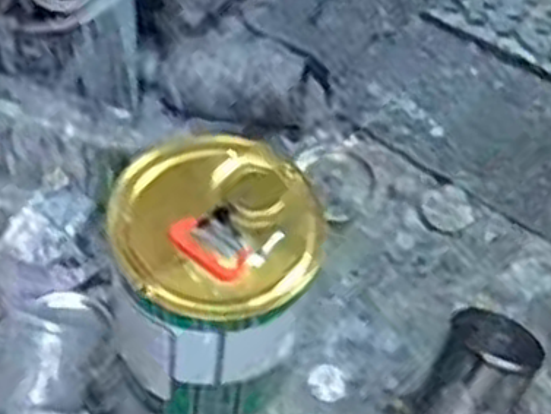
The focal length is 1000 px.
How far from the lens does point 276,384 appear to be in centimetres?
87.9

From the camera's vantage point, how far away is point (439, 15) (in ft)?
3.808

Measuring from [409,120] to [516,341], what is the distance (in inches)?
13.33

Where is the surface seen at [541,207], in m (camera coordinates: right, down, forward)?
(0.271, 0.000, 1.015)

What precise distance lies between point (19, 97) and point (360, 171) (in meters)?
0.347

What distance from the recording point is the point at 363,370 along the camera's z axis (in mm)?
898

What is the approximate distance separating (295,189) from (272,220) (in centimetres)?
3.0

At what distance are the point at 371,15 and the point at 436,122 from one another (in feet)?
0.508

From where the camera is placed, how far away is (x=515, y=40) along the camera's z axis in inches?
45.02

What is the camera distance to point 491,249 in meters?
0.983

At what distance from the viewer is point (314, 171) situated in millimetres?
1032

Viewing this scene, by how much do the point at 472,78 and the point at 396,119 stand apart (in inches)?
4.36

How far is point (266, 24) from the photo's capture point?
1.097m

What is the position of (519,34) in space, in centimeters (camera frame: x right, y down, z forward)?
(28.1, -19.9, 114.8)

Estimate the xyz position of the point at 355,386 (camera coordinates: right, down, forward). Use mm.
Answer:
(72, 159, 889)

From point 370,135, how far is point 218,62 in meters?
0.181

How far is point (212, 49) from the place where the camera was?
1015 mm

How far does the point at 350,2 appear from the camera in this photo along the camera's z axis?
1126mm
